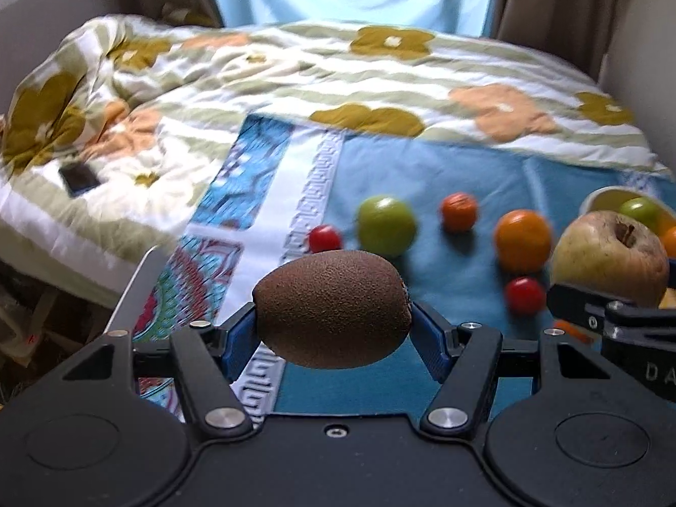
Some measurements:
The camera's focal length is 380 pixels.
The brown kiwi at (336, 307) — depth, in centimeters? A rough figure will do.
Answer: about 12 cm
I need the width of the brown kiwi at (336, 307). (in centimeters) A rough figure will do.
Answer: about 6 cm
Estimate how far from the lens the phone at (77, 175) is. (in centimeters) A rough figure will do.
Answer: about 71 cm
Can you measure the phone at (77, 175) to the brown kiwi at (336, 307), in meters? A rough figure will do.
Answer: about 0.85 m
